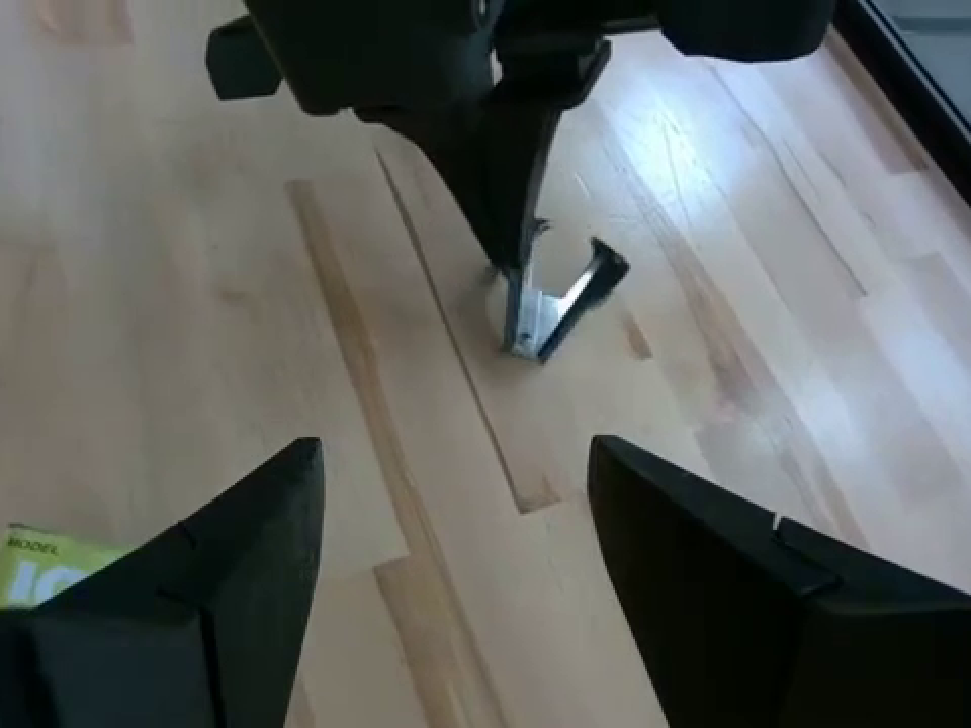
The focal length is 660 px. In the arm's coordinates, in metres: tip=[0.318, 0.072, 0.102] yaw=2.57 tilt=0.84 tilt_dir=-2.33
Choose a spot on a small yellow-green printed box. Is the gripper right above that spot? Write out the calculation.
Small yellow-green printed box: pixel (41, 563)
Where the gripper would land: (367, 580)
Gap right in the picture ~ -0.092 m
Gap up in the picture ~ -0.002 m
Picture right, in the arm's axes = (cos(yaw), sin(yaw)) = (cos(2.57), sin(2.57)) = (-0.841, 0.541)
Picture up, in the arm's axes = (-sin(yaw), cos(yaw)) = (-0.541, -0.841)
Move = gap right * picture right + gap up * picture up = -0.092 * (-0.841, 0.541) + (-0.002) * (-0.541, -0.841) = (0.078, -0.048) m
New position = tip + move = (0.318, 0.072) + (0.078, -0.048) = (0.396, 0.024) m
Distance to move = sqrt(0.078**2 + (-0.048)**2) = 0.092 m
Lined up (within 0.02 m)? 0.092 >= 0.02, so no
